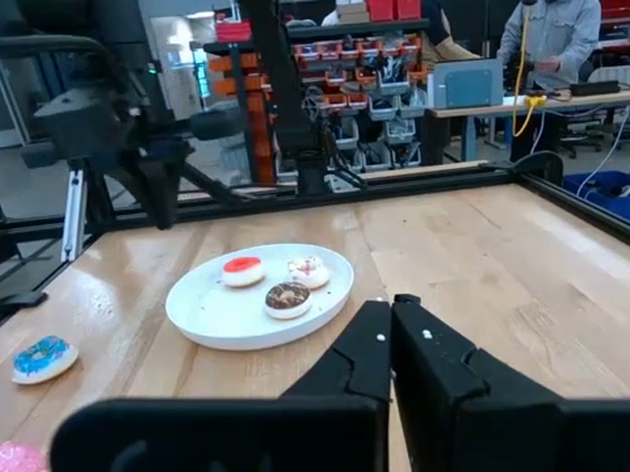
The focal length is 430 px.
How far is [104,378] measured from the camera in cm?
37.8

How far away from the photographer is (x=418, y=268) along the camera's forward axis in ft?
1.621

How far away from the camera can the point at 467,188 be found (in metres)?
0.742

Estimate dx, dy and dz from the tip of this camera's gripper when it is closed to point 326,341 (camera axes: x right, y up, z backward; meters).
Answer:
(-0.008, -0.077, -0.277)

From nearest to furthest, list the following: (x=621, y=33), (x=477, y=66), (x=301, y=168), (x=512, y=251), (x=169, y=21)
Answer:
(x=512, y=251) < (x=301, y=168) < (x=477, y=66) < (x=621, y=33) < (x=169, y=21)

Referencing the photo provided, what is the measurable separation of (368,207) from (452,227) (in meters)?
0.164

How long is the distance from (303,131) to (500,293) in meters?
0.388

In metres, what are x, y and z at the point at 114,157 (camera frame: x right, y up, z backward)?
(-0.160, 0.063, -0.353)

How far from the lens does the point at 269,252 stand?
0.538 m

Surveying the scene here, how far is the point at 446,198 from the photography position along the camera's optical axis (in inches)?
27.81

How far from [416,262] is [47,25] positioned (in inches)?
15.92

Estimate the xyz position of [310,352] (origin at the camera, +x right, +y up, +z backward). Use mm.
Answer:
(-3, -102, -374)

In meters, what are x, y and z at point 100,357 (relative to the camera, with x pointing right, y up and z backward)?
(-0.198, -0.113, -0.408)

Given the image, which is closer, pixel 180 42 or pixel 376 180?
pixel 376 180

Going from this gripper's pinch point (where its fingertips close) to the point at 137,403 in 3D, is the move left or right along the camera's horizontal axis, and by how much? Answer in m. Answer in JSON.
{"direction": "left", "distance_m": 0.034}

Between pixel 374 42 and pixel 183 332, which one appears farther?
pixel 374 42

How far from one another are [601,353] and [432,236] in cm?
27.7

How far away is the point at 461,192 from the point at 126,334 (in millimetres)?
557

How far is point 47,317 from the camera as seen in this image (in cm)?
49.0

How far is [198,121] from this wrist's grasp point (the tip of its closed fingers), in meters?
0.280

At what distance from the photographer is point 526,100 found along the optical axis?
7.138 ft

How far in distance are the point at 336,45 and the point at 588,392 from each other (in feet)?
7.436

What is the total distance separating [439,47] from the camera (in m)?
2.249

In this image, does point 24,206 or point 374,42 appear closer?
point 374,42

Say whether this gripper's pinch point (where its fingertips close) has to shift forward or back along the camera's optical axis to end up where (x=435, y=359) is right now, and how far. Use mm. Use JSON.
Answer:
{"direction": "back", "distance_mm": 39}

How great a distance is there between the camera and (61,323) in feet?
1.565

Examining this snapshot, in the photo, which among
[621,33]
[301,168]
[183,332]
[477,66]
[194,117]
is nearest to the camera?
[194,117]
